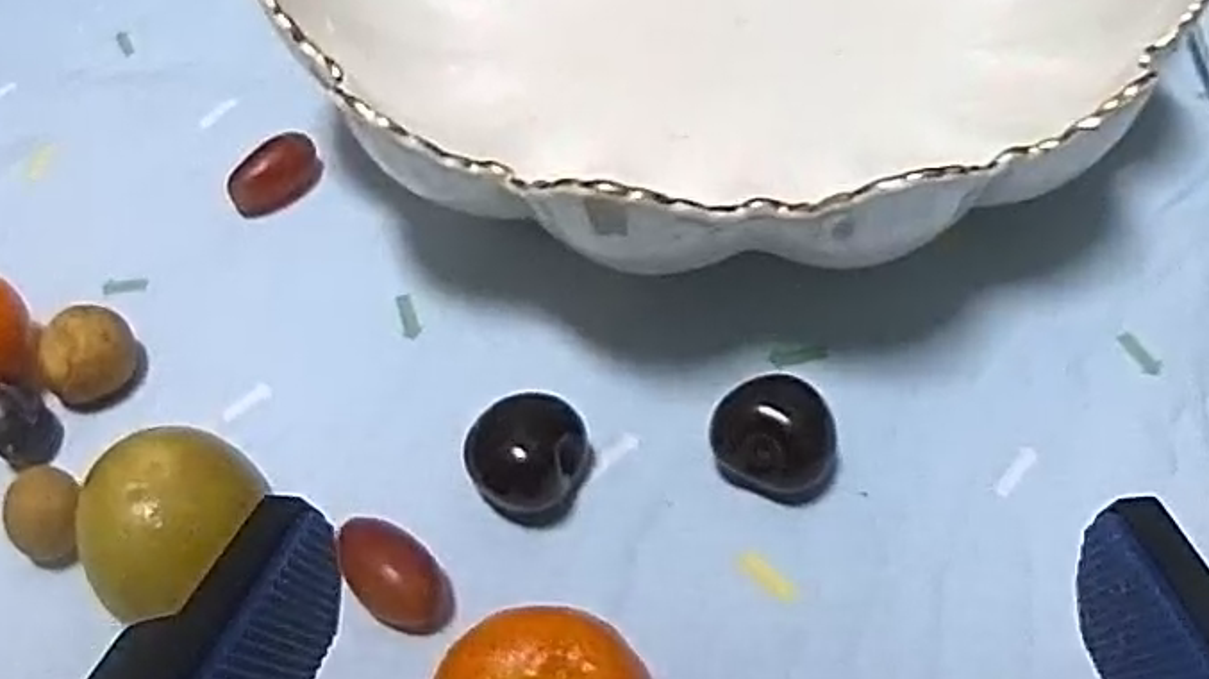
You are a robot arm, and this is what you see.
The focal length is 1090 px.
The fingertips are 0.101 metres off the table.
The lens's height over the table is 0.219 metres.
